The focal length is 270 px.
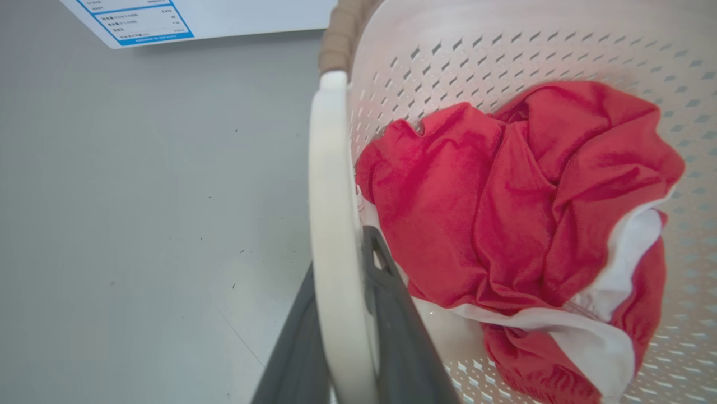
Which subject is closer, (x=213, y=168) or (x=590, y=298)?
(x=590, y=298)

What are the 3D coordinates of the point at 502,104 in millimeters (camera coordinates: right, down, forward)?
(107, -81, 202)

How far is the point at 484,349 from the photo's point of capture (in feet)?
0.60

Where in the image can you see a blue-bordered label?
[145, 22]

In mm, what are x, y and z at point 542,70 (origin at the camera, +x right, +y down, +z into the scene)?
(122, -94, 177)

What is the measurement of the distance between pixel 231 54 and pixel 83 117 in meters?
0.13

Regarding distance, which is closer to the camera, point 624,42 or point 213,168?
point 624,42

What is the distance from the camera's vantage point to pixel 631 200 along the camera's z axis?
0.15 metres

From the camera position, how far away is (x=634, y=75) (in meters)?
0.17

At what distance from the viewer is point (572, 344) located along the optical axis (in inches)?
5.18

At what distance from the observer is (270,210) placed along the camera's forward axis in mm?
218

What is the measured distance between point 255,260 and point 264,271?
0.01 metres

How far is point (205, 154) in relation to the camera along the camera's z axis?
0.22m

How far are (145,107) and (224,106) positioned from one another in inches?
2.60

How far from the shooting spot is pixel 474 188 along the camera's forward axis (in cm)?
19.7

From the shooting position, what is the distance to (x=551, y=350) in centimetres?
13.7

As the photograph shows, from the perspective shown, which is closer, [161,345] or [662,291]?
[662,291]

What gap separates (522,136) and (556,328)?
0.400 feet
